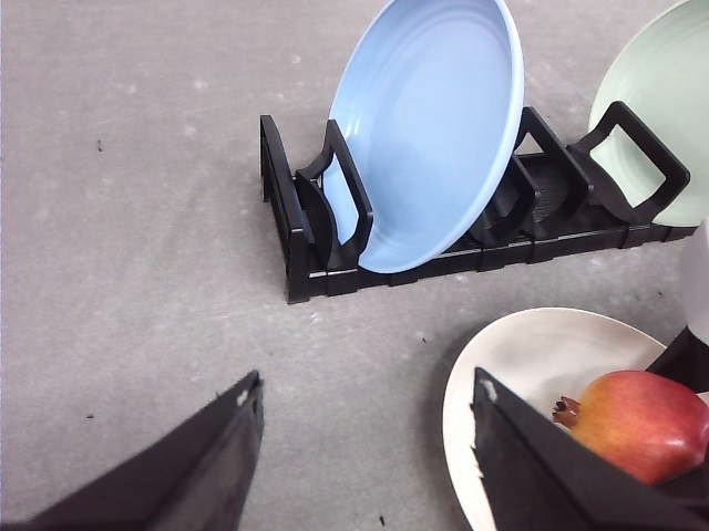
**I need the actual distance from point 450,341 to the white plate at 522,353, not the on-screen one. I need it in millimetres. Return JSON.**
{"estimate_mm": 51}

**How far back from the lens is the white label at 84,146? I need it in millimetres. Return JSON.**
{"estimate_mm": null}

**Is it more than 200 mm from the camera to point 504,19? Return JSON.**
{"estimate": true}

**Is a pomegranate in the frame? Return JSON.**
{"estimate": true}

